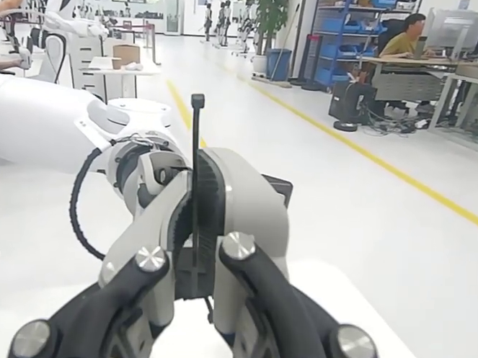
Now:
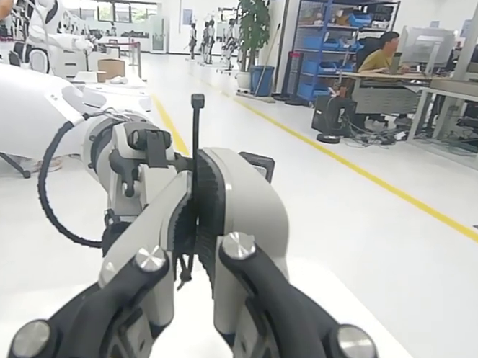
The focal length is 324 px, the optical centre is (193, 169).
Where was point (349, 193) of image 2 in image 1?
[364, 183]
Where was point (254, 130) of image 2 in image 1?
[269, 116]
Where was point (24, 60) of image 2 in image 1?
[41, 45]
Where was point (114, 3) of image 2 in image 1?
out of view
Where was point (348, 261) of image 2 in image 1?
[360, 252]
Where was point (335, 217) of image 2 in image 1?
[349, 207]
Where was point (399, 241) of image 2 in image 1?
[413, 234]
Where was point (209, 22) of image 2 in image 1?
[225, 2]
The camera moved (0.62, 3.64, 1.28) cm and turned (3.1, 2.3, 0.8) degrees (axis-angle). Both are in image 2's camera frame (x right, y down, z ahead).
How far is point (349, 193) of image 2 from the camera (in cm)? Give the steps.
Match in image 1: (364, 183)
Lens distortion: small
Without the rotation = (364, 183) rotated by (-3.1, -2.3, -0.8) degrees = (349, 198)
Shift in y = 198 - 193 = 5 px, too small to triangulate
Estimated depth ≈ 245.0 cm
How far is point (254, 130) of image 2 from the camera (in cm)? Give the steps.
Match in image 1: (269, 116)
Lens distortion: small
Without the rotation = (269, 116) rotated by (-3.1, -2.3, -0.8) degrees = (254, 133)
Shift in y = 133 - 130 = 3 px, too small to triangulate
Estimated depth ≈ 386.0 cm
